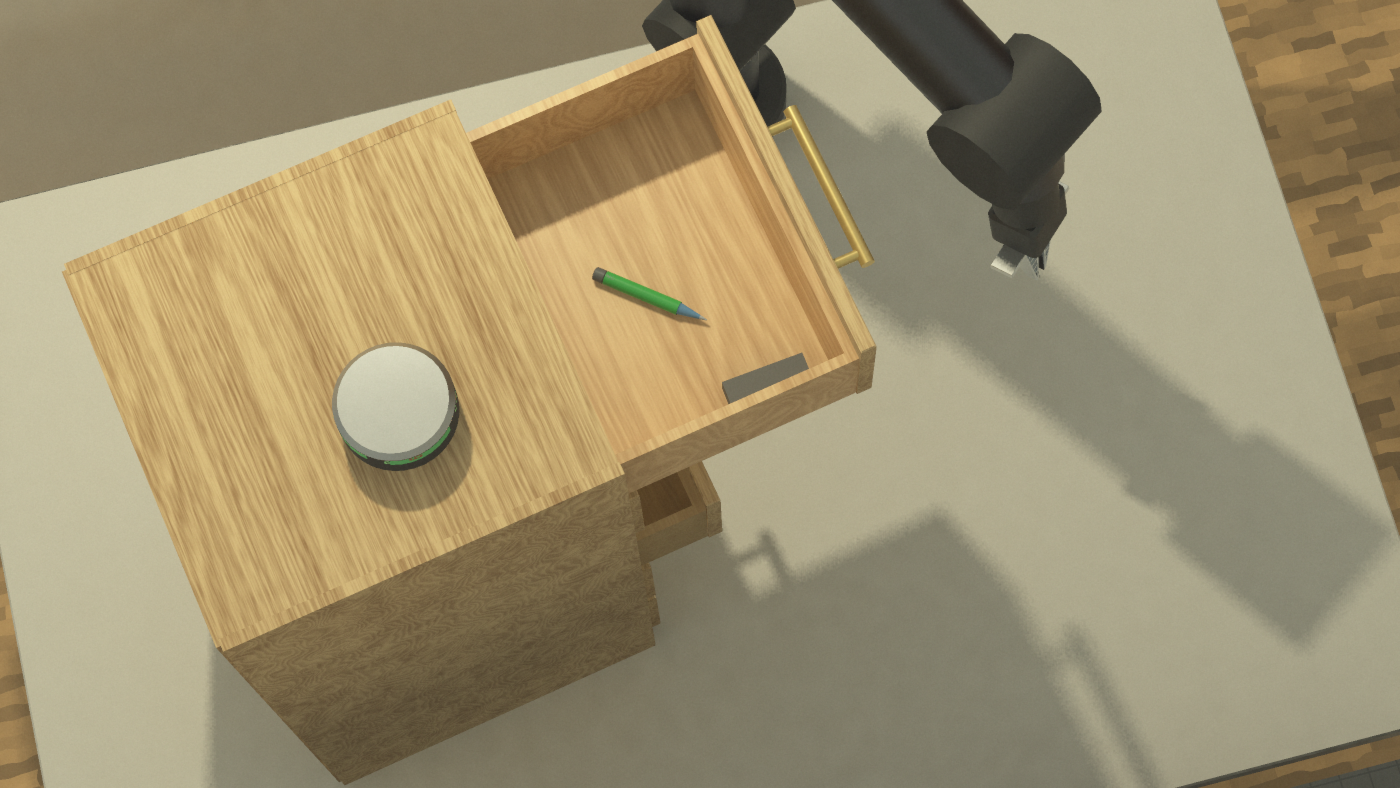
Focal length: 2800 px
What distance is there between pixel column 1171, row 103 and the can located at column 395, row 406? Measure in centimeters. Answer: 100
How much distance separates the camera from the can located at column 395, row 406? Measure in centimeters. Answer: 192
The pen located at column 643, row 293: less than 100 centimeters from camera? Answer: No
For this image, determine the depth of pixel column 258, row 606. Measure in centimeters. Answer: 192
Between pixel column 303, row 253 and pixel column 1362, row 9, which is at greater depth? Answer: pixel column 1362, row 9
Next: pixel column 950, row 99 or pixel column 600, row 701, which is closer to the camera? Answer: pixel column 950, row 99
